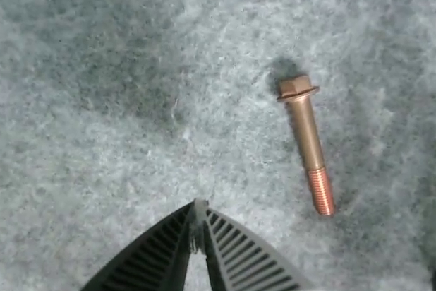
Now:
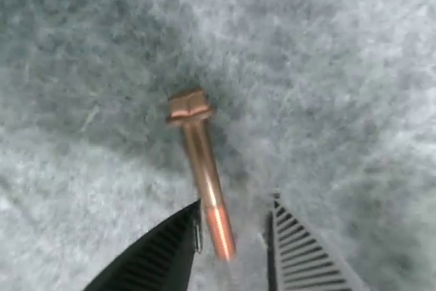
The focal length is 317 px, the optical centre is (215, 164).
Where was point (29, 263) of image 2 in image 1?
[185, 192]
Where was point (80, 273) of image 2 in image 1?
[222, 208]
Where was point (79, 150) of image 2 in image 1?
[247, 102]
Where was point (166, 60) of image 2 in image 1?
[331, 38]
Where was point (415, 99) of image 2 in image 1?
out of view
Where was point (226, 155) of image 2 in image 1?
[361, 121]
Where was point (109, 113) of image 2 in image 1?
[277, 74]
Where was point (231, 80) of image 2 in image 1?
[377, 61]
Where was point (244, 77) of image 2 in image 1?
[388, 59]
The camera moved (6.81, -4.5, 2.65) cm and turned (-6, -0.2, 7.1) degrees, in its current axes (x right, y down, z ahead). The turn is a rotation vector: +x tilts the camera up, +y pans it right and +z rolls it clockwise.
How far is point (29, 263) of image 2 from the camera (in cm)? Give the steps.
Same point in image 1: (185, 192)
Lens distortion: small
With the camera's turn undone = (185, 192) rotated by (6, 0.2, -7.1) degrees = (188, 162)
Disparity in x = 188 - 29 = 159 px
Pixels from centre = 188 - 215 = -27 px
Depth = (focal length × move right - pixels from centre × move ahead) / disparity = (317 × 6.81 - (-27) × 2.65) / 159 = (2158.77 - (-71.55)) / 159 = 2230.32 / 159 = 14.0 cm
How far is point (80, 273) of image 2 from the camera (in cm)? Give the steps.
Same point in image 1: (222, 208)
Lens distortion: small
With the camera's turn undone = (222, 208) rotated by (6, 0.2, -7.1) degrees = (226, 173)
Disparity in x = 226 - 80 = 146 px
Pixels from centre = 226 - 215 = 11 px
Depth = (focal length × move right - pixels from centre × move ahead) / disparity = (317 × 6.81 - 11 × 2.65) / 146 = (2158.77 - 29.15) / 146 = 2129.62 / 146 = 14.6 cm
